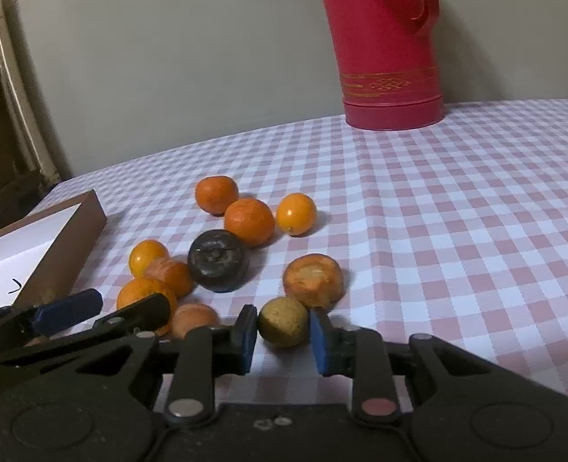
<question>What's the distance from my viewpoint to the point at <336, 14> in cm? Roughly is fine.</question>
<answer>36 cm</answer>
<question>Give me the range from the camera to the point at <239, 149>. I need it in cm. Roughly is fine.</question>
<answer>47 cm</answer>
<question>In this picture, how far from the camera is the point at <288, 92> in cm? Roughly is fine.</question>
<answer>54 cm</answer>
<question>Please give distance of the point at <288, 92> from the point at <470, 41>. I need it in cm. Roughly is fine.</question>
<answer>34 cm</answer>
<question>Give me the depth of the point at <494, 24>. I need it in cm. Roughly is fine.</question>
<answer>39 cm</answer>
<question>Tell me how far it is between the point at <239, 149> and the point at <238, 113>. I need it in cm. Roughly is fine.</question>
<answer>15 cm</answer>
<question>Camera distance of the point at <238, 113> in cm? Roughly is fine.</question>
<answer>58 cm</answer>
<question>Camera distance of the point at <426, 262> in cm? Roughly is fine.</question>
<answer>19 cm</answer>
